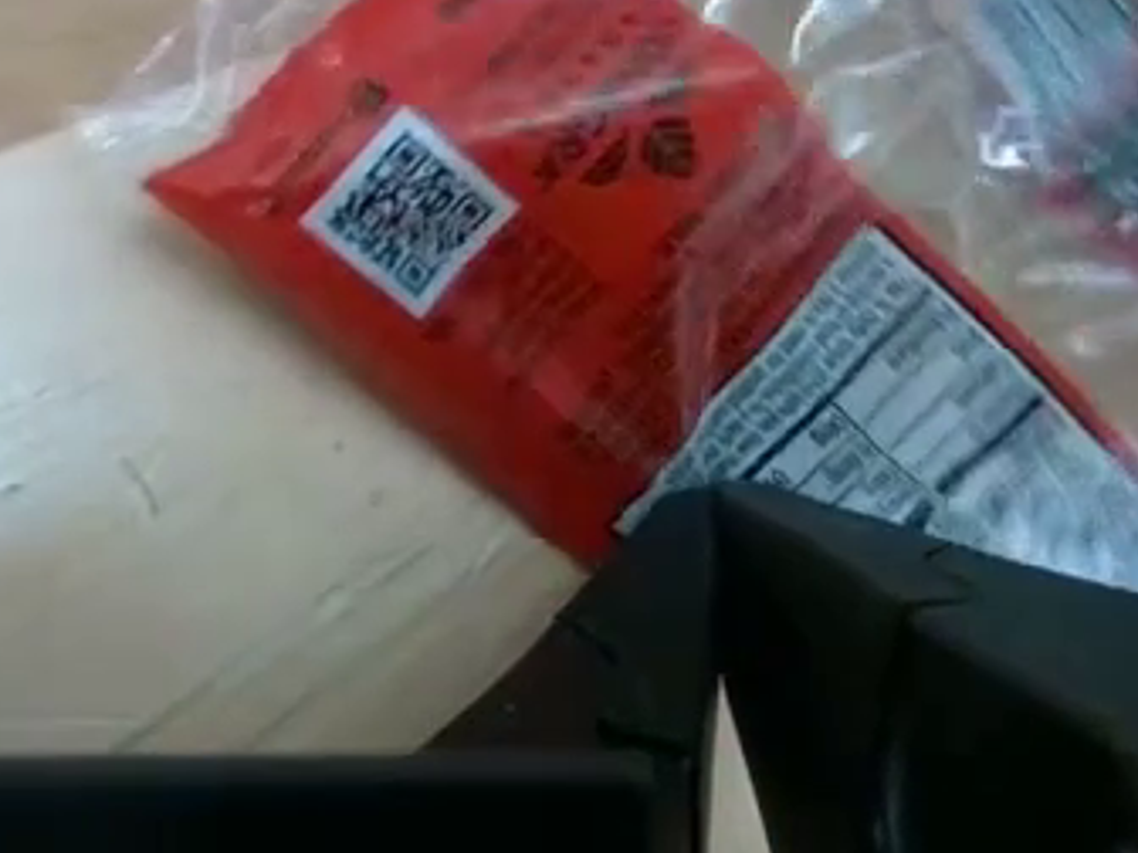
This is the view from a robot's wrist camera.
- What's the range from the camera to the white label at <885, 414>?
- ~11.8 centimetres
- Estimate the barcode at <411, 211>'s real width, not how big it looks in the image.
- ~1.4 centimetres
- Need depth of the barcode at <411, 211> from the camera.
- ~10.5 centimetres
